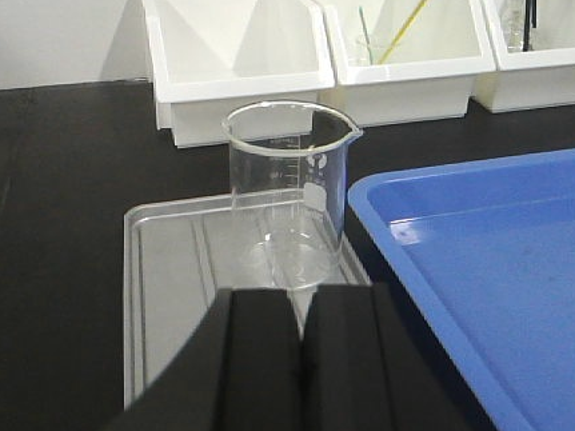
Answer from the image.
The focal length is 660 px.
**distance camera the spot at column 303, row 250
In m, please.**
0.389 meters

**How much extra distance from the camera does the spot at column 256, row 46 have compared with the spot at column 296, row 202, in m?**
0.370 meters

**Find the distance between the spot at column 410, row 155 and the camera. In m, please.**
0.572 meters

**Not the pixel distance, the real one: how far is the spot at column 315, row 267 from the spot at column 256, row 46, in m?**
0.416 meters

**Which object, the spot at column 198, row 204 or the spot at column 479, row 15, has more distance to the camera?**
The spot at column 479, row 15

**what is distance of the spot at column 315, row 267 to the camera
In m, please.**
0.397 meters

